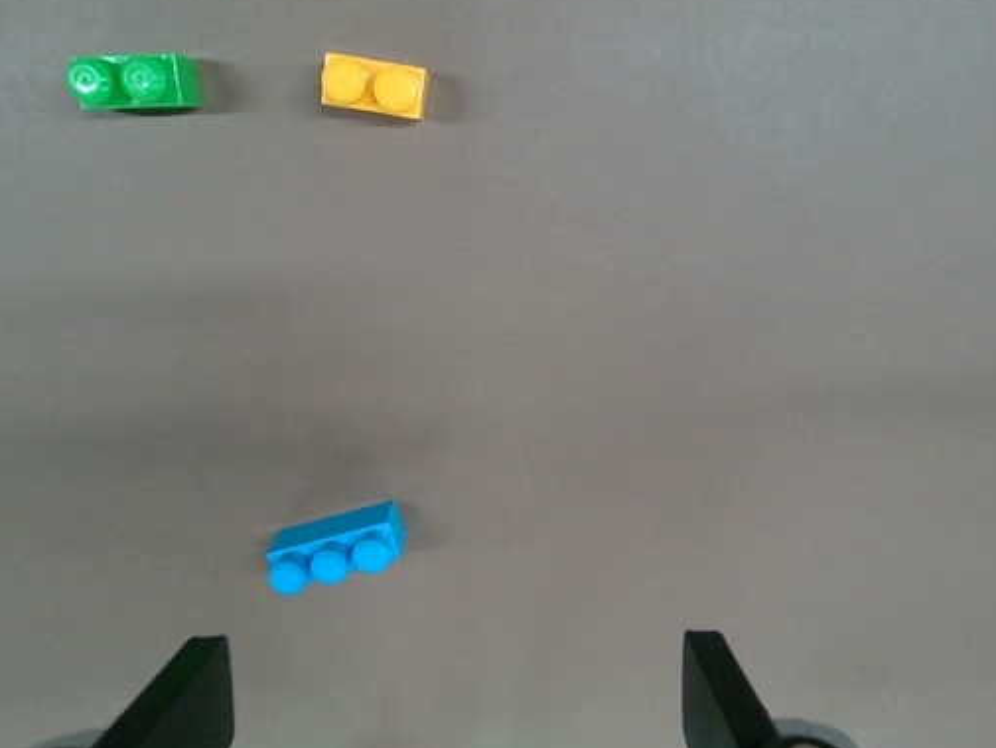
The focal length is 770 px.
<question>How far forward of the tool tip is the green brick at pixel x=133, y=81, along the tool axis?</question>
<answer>31.0 centimetres</answer>
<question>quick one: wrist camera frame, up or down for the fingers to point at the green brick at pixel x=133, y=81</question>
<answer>up</answer>
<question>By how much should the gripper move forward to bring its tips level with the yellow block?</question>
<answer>33.0 centimetres</answer>
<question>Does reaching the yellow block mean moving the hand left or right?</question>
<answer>left</answer>
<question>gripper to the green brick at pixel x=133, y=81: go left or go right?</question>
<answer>left</answer>
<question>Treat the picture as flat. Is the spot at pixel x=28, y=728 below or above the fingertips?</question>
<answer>below</answer>
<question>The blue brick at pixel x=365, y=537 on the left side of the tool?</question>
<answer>yes</answer>
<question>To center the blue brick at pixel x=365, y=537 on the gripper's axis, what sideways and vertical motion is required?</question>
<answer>left 9.5 centimetres and down 10.3 centimetres</answer>
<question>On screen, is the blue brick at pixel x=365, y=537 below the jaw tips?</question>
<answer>no</answer>
